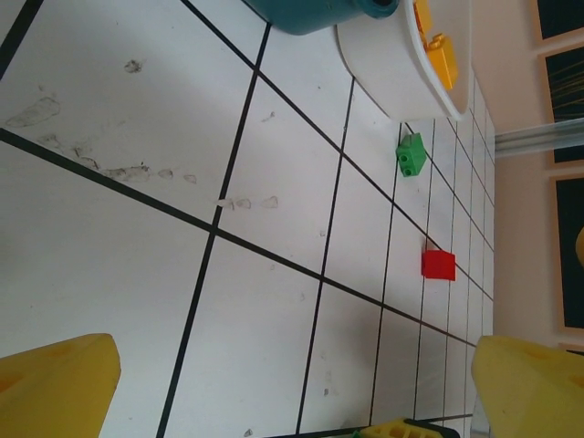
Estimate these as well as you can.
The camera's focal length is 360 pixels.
<question>Which way is the red brick located at (x=438, y=264), left or right of the gripper jaws?</question>
<answer>Right for the red brick located at (x=438, y=264).</answer>
<question>Which way is the white tray located at (x=384, y=55), left or right of the gripper jaws?</question>
<answer>Right for the white tray located at (x=384, y=55).</answer>
<question>Which way is the green brick located at (x=411, y=152), left or right of the gripper jaws?</question>
<answer>Right for the green brick located at (x=411, y=152).</answer>
<question>Give me the range from the camera to the white tray located at (x=384, y=55). (in cm)</question>
<answer>The camera is 26.2 cm from the white tray located at (x=384, y=55).</answer>
<question>How much approach distance remains between the fingertips and the green brick located at (x=411, y=152), in cm?</question>
<answer>The green brick located at (x=411, y=152) is 28.7 cm ahead.</answer>
